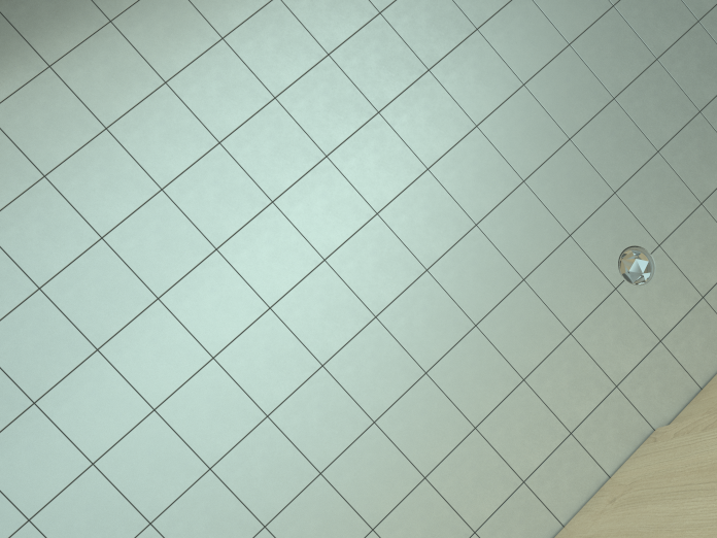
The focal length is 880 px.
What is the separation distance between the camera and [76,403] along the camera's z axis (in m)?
3.42

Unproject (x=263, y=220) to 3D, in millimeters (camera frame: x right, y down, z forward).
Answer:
(-400, -191, 3850)

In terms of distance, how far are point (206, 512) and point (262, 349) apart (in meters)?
0.71

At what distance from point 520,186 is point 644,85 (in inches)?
33.5

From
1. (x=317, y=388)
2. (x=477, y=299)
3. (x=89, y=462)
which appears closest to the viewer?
(x=89, y=462)

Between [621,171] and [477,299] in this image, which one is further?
[621,171]

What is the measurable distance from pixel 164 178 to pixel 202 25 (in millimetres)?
697

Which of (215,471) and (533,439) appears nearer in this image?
(215,471)

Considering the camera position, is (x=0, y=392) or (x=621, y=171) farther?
(x=621, y=171)

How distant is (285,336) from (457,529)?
1.10 m

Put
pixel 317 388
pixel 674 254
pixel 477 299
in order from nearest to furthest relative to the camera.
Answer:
pixel 317 388, pixel 477 299, pixel 674 254

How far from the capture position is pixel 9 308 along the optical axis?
3477mm

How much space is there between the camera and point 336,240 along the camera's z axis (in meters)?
3.90

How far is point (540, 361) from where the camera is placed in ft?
13.0

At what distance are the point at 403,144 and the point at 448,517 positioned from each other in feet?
5.41

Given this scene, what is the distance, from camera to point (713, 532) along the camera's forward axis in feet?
8.66

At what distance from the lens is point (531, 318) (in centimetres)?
401

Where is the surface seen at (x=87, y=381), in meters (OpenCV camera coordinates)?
(-1.07, 0.44, 3.45)

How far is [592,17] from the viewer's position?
4.57m

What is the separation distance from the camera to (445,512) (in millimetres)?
3625

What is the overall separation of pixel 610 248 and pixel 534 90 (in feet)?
2.64

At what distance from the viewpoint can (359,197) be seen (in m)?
3.99

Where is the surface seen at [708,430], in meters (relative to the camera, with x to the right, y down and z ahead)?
(1.40, 0.63, 3.47)
